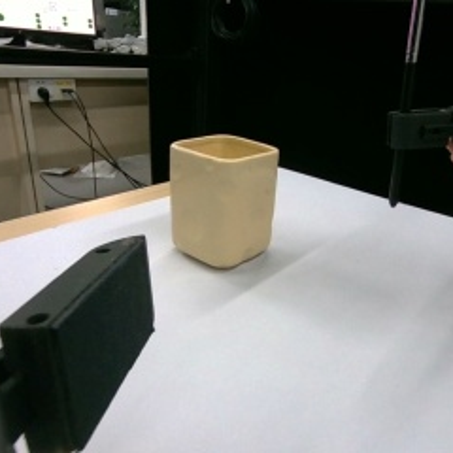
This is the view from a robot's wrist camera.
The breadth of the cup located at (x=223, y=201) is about 9.9 cm.
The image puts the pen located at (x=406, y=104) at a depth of 28.3 cm.
